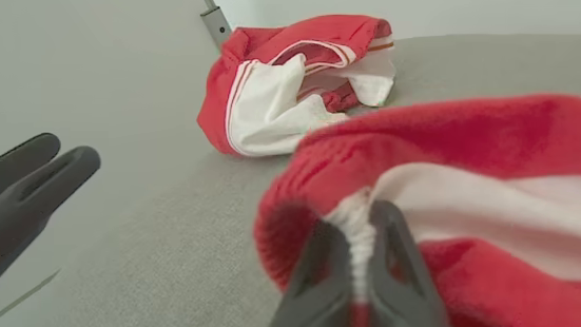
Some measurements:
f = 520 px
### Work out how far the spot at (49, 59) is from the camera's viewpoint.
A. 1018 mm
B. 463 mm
A

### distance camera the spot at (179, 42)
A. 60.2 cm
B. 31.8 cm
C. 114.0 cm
C

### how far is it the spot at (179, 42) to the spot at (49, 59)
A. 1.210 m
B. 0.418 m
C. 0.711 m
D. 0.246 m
D

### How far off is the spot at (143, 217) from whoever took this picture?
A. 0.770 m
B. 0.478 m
B

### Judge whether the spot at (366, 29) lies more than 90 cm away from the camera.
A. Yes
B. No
B

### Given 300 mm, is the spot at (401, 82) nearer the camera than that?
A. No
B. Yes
A

